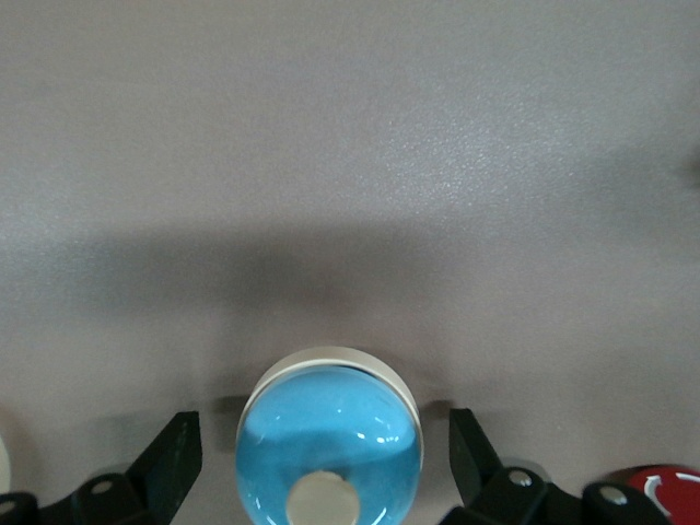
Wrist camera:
Say which is more distant from the camera: the point at column 37, row 269 or the blue bell at column 327, row 443.
Answer:
The point at column 37, row 269 lies farther out.
Does the camera see the point at column 308, row 500 at a greater distance than the point at column 66, row 273? Reply YES or NO.
Answer:
NO
Distance of the point at column 66, row 273 relative to the blue bell at column 327, row 443 (m)? No need to be exact.
Answer:
My estimate is 0.11 m.
So how far away from us is the point at column 422, row 419 in this picture (m)? No need to be exact.
Answer:
Roughly 0.15 m from the viewpoint.
How far off is the point at column 308, row 500 from the point at column 83, row 376 (m)? No need to be exact.
Answer:
That's roughly 0.10 m.
Distance between the point at column 37, row 269 and the point at column 434, row 94 please
(Unit: m) No need to be exact.
Answer:
About 0.15 m.
Taking depth into account, what's the distance between the point at column 614, row 216 and the point at column 422, row 419 (m)? No need to be exact.
Answer:
They're about 0.10 m apart.
